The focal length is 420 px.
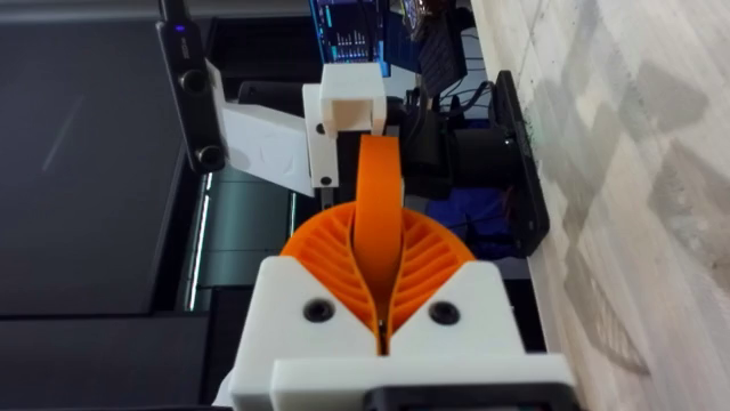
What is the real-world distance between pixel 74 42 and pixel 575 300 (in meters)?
2.59

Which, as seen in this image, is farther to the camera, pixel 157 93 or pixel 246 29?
pixel 246 29

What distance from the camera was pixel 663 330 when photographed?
228 mm

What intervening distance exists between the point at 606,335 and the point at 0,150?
239.7 cm

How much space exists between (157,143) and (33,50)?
0.91m

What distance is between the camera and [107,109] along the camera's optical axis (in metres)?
1.94

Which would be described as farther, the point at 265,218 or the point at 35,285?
the point at 265,218

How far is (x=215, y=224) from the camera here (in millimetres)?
2546

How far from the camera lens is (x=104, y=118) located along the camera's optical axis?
192.1 centimetres

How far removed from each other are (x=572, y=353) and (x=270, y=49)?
2.79 meters

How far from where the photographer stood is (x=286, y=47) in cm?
277.1

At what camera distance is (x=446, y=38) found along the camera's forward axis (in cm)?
103.8

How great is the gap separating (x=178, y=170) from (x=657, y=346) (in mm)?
1895

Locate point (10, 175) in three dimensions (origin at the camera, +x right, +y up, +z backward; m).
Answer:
(-1.544, 0.105, -1.790)

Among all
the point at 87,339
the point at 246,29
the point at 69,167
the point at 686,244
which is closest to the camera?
the point at 686,244

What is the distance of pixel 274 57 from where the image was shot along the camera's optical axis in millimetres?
2747

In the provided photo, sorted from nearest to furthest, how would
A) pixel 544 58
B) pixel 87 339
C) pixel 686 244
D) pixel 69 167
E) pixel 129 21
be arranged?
pixel 686 244 < pixel 544 58 < pixel 87 339 < pixel 69 167 < pixel 129 21

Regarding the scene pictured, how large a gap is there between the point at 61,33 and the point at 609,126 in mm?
2668

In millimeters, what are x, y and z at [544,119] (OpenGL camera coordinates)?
(164, 75, -391)

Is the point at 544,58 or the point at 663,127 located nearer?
the point at 663,127

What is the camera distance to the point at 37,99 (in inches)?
77.21

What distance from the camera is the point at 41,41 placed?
2110 millimetres

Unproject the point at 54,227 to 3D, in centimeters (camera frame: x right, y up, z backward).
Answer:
(-128.5, -11.5, -169.4)
